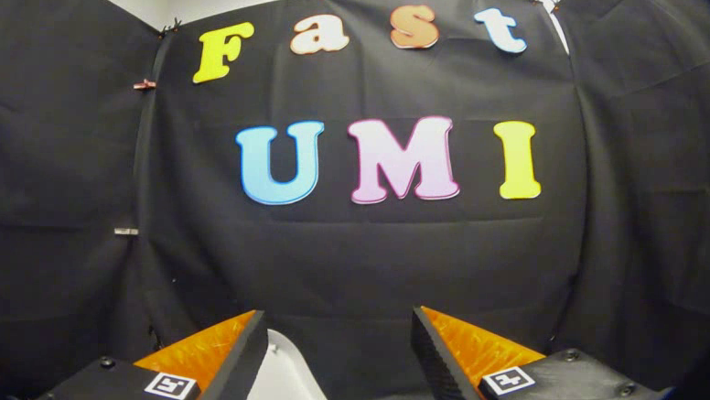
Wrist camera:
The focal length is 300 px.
[INFO] the black cloth booth wall at (x=369, y=266) camera distance: 97.5 centimetres
[INFO] camera range to the spot at (x=450, y=81): 104.6 centimetres
[INFO] estimated 3D distance, the black cloth booth wall at (x=369, y=266) to the spot at (x=210, y=17): 174.3 centimetres
[INFO] real distance the spot at (x=245, y=157) to the spot at (x=213, y=305): 69.4 centimetres
[INFO] camera range to the spot at (x=210, y=17): 129.0 centimetres
[INFO] depth reading for the spot at (x=112, y=198): 98.6 centimetres
[INFO] the spot at (x=536, y=212) camera distance: 93.7 centimetres
